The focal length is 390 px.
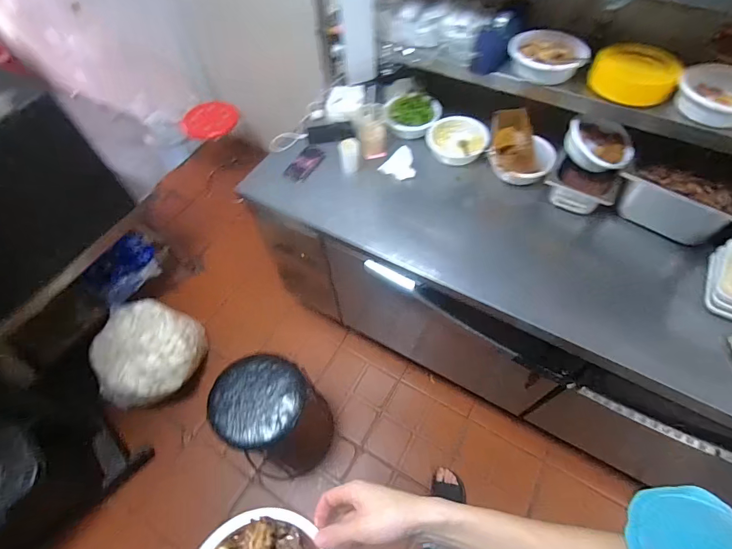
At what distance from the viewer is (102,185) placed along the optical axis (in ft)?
4.484

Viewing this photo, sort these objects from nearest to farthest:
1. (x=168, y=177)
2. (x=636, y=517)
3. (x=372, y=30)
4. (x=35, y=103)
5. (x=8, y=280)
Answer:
(x=636, y=517) < (x=372, y=30) < (x=35, y=103) < (x=8, y=280) < (x=168, y=177)

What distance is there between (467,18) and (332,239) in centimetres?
65.5

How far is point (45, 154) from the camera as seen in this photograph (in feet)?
3.819

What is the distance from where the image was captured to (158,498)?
1378 mm

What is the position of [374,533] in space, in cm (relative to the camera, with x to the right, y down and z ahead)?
(0.9, 26.9, 40.0)

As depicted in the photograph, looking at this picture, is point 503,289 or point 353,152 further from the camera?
point 503,289

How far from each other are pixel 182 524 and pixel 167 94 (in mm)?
2279

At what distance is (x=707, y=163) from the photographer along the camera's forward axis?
0.925 m

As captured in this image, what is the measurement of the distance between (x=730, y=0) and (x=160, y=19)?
93.93 inches

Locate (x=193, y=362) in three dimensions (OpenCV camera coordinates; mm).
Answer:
(-681, 347, 1522)

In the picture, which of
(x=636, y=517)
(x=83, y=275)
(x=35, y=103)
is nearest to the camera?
(x=636, y=517)

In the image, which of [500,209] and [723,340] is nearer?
[723,340]

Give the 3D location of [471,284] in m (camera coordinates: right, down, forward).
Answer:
(0.361, 0.036, 1.324)

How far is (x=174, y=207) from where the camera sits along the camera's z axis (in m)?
2.137

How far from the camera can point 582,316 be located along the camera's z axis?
116.2 cm

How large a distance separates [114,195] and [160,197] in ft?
2.475

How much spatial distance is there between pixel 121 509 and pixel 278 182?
1.272 m

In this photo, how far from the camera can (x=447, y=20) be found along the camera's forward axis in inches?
38.34

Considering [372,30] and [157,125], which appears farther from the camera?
[157,125]

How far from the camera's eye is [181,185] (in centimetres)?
219.0

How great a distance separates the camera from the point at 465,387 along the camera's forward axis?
1.526 meters

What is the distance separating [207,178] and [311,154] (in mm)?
1368
